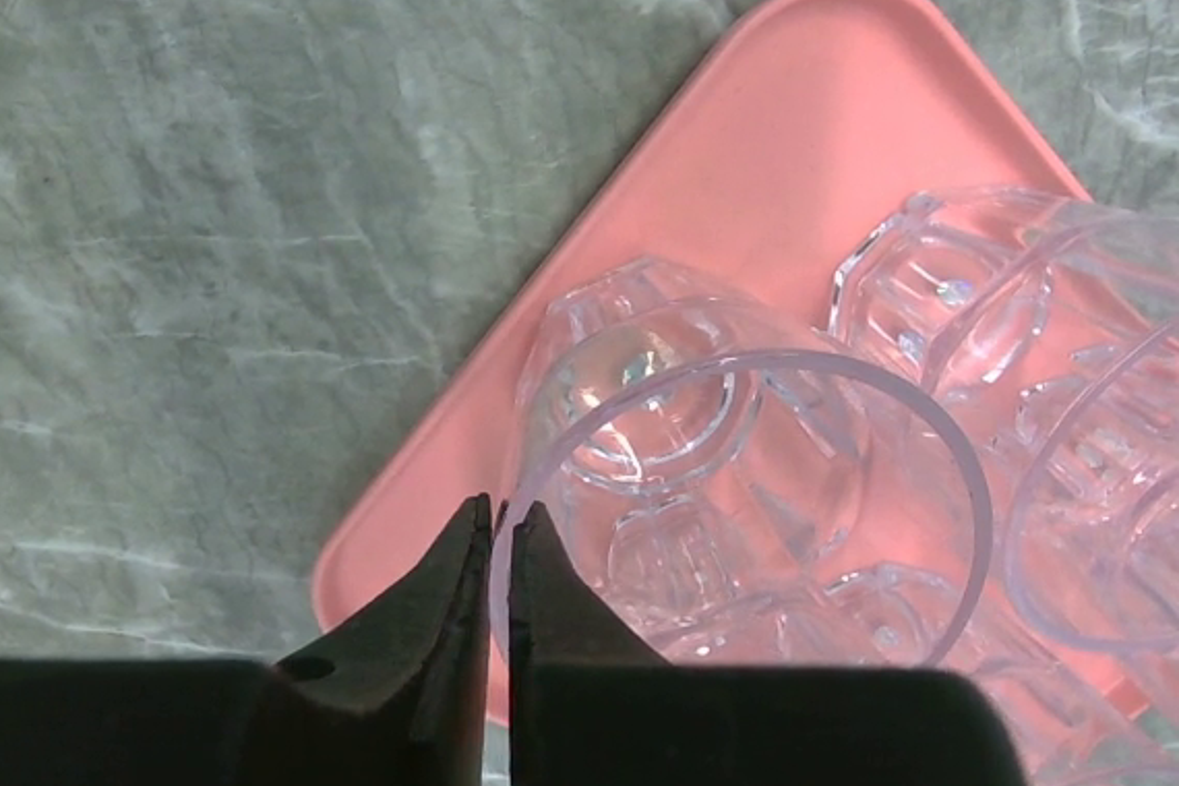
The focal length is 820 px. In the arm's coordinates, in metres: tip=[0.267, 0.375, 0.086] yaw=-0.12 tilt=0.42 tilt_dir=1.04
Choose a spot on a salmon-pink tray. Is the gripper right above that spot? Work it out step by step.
Salmon-pink tray: pixel (840, 100)
Going straight down, the gripper lands at: (471, 374)
Gap right in the image ≈ 0.091 m
Gap up in the image ≈ 0.061 m
Image right, in the arm's axes = (cos(yaw), sin(yaw)) = (cos(-0.12), sin(-0.12)) = (0.993, -0.120)
Image up, in the arm's axes = (-sin(yaw), cos(yaw)) = (0.120, 0.993)
Move = gap right · image right + gap up · image up = 0.091 · (0.993, -0.120) + 0.061 · (0.120, 0.993) = (0.098, 0.050) m
New position = tip + move = (0.267, 0.375) + (0.098, 0.050) = (0.365, 0.425) m
Distance to move = √(0.098² + 0.050²) = 0.110 m
Lined up (within 0.02 m)? 0.110 ≥ 0.02, so no
